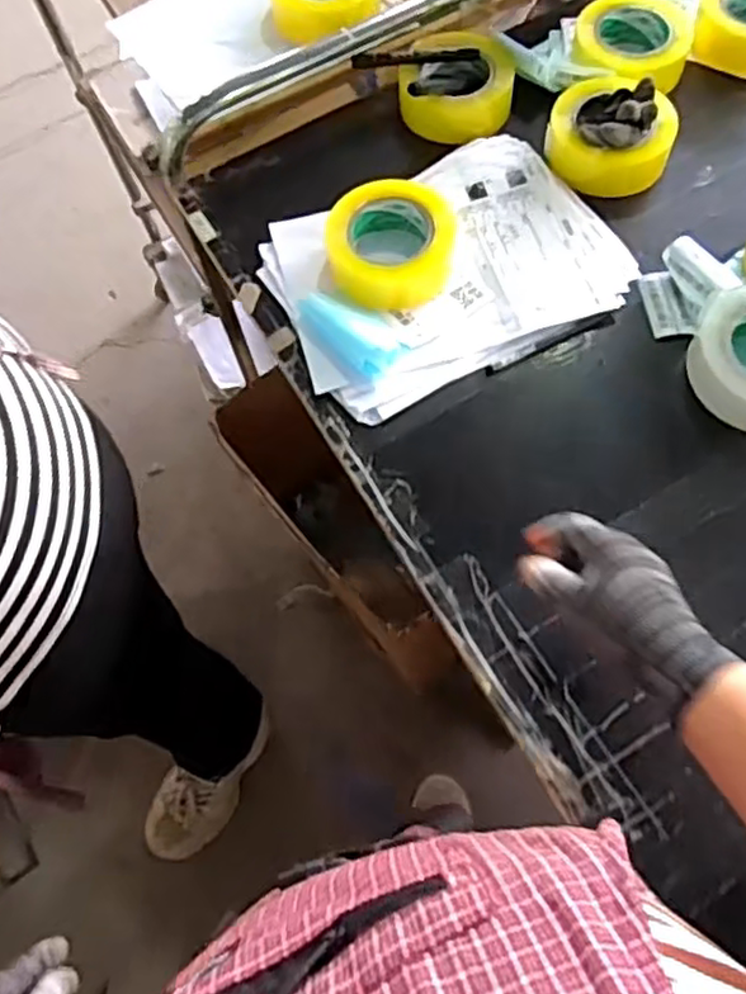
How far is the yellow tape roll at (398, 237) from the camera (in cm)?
78.8
